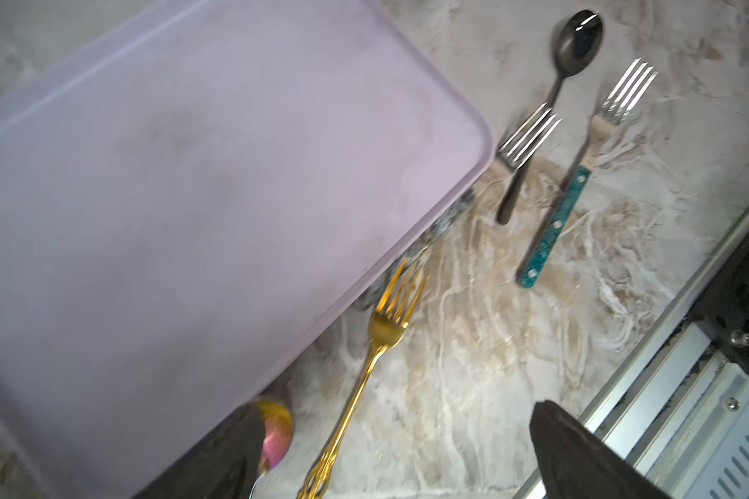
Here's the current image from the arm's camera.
TCP delta to the lilac tray at (231, 160): 0.13 m left, 0.05 m up, 0.16 m forward
the teal-handled fork at (626, 93) axial distance ahead of gripper: 0.25 m
the black spoon at (576, 46) L-R distance from jaws: 0.16 m right
the teal-handled fork at (626, 93) sideways correction: 0.22 m right
Image up/down needed from the tool axis for the black spoon at (576, 46): Up
